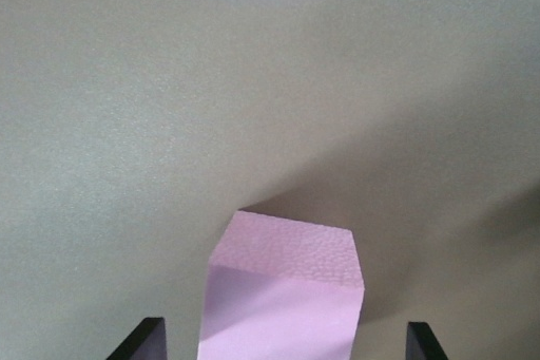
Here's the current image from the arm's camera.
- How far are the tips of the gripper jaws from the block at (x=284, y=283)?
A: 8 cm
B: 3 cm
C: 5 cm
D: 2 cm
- B: 3 cm
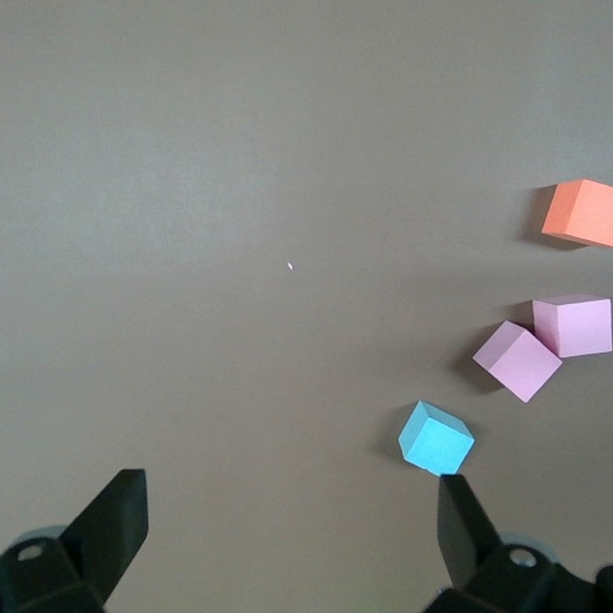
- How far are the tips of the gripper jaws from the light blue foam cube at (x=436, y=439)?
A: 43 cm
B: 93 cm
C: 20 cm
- A: 43 cm
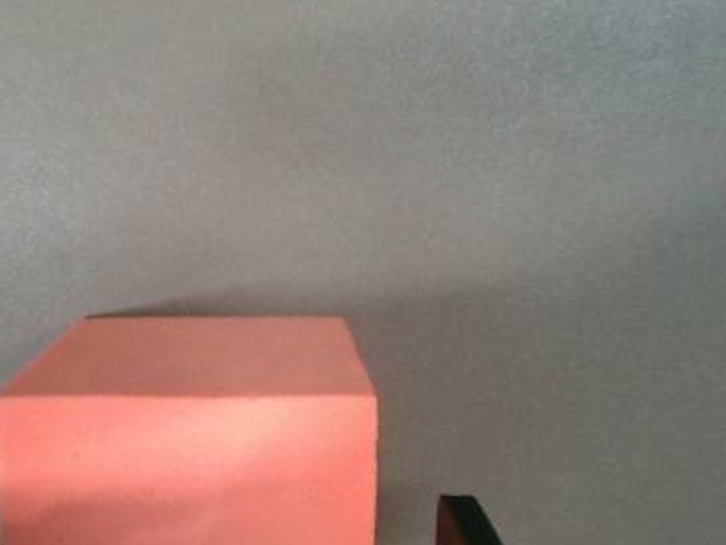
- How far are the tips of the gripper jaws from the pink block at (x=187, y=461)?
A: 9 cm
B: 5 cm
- B: 5 cm
